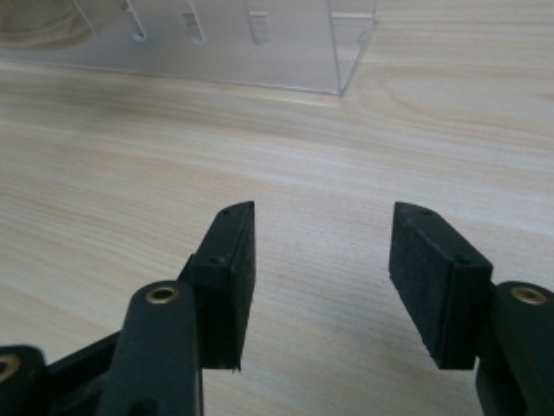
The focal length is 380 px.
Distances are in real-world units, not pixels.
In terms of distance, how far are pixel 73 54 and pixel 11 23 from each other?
4.2 cm

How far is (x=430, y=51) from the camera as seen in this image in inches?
7.54

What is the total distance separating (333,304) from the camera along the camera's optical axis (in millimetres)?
134

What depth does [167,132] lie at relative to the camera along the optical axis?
209mm

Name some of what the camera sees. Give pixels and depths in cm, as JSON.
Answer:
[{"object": "rack", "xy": [212, 40], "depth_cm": 19.6}]

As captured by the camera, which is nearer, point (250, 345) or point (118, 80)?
point (250, 345)

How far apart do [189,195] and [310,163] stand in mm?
59

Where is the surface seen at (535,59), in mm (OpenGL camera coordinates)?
(122, 70, -171)

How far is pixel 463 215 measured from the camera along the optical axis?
13.9 cm

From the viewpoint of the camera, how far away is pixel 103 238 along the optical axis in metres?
0.180

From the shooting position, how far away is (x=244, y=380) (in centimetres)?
12.8

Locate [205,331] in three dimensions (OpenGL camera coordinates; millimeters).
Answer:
(-14, -25, -75)

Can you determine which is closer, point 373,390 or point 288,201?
point 373,390

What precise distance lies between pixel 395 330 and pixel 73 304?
13.3cm

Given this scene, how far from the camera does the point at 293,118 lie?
0.623ft

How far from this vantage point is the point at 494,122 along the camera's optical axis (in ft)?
0.520

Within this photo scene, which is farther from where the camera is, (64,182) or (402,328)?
(64,182)

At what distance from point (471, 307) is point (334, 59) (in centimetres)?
13.8
